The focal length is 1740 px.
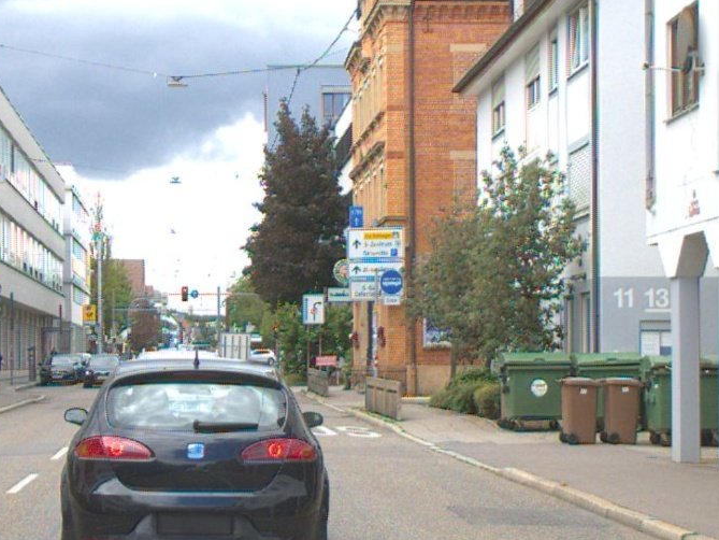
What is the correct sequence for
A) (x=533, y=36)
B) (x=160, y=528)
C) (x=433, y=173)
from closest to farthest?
(x=160, y=528)
(x=533, y=36)
(x=433, y=173)

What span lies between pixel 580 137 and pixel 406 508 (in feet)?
65.2

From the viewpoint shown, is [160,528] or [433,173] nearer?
[160,528]

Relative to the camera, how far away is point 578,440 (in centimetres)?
2929

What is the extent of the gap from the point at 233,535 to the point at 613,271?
24.5m

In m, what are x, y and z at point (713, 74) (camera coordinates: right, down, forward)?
(4.46, -2.34, 22.47)

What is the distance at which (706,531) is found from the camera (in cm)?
1436

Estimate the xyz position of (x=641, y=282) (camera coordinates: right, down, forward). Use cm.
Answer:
(544, 25, 3413)

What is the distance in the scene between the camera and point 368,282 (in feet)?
173

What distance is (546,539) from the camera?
48.2 ft

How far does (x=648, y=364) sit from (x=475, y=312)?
6.25 m

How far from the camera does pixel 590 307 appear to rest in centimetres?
3590

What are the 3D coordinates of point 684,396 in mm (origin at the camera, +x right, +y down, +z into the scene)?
(4446, 1669, 24194)

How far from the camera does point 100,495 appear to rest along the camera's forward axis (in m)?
10.3

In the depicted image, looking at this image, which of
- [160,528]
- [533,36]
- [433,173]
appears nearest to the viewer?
[160,528]

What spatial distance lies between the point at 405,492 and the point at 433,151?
34784 millimetres

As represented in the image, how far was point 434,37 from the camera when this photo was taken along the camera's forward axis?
2122 inches

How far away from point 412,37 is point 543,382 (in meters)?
22.5

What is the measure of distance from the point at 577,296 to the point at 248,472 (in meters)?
26.4

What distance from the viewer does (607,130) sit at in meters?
34.2

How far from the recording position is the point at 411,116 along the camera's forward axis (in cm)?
5366
